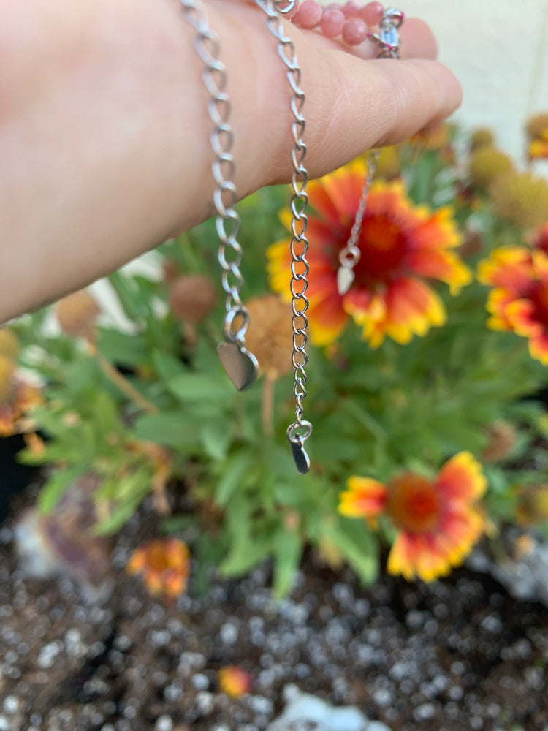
the silver clasp at <389, 33> width across:
0.3 in
the orange and yellow flower at <380, 263> width estimate:
2.3 in
the silver clasp at <389, 33> z-depth:
6.4 in
more distant: the orange and yellow flower at <380, 263> or the heart-shaped charm at <238, 364>:
The orange and yellow flower
the red flower center at <380, 251> real-world length:
0.9 in
length (the silver clasp at <389, 33>):
0.5 in
